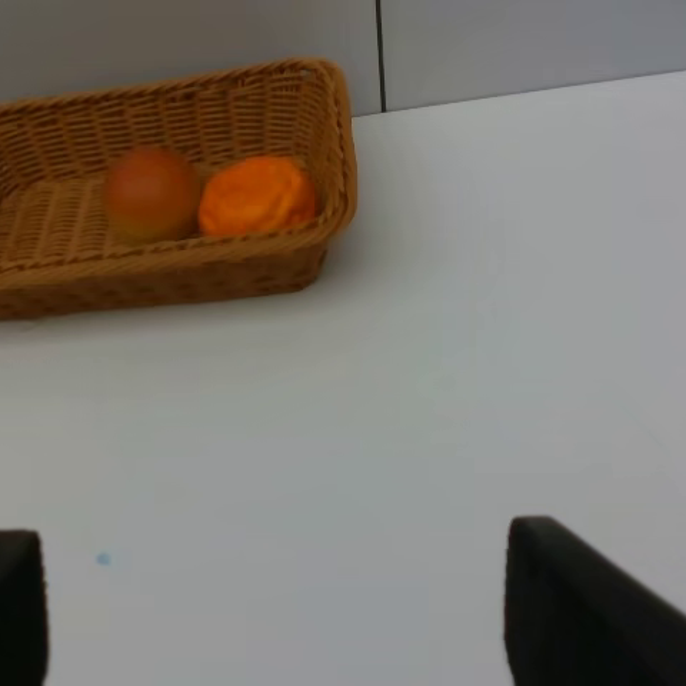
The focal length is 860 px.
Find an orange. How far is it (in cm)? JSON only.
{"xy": [259, 195], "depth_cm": 51.5}
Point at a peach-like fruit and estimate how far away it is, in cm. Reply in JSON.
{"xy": [149, 193], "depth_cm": 55.2}
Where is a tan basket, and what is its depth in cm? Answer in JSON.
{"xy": [119, 279], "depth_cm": 51.3}
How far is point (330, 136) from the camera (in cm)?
55.6
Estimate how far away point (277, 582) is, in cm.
41.2
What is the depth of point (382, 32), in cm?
61.4
